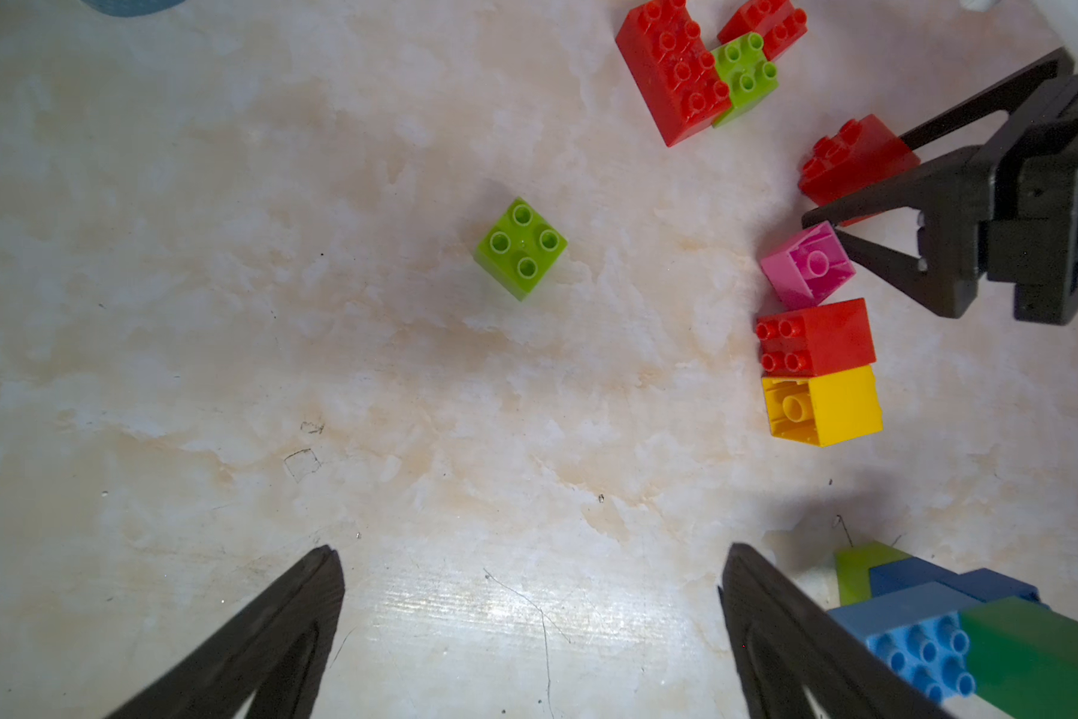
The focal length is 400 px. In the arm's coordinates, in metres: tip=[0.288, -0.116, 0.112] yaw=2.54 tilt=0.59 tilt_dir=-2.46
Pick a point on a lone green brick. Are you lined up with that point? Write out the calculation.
Lone green brick: at (521, 247)
Spot straight below the gripper: (486, 477)
Offset right in the image ≈ 0.014 m
Offset up in the image ≈ 0.100 m
Image right, in the arm's axes = (cos(yaw), sin(yaw)) = (cos(2.54), sin(2.54)) = (-0.824, 0.566)
Image up, in the arm's axes = (-sin(yaw), cos(yaw)) = (-0.566, -0.824)
Move = offset right · image right + offset up · image up = 0.014 · (-0.824, 0.566) + 0.100 · (-0.566, -0.824) = (-0.068, -0.074) m
Goal = tip + move = (0.288, -0.116) + (-0.068, -0.074) = (0.220, -0.190) m
Length of the move = √((-0.068)² + (-0.074)²) = 0.100 m
Lined up (within 0.02 m)? 0.100 ≥ 0.02, so no
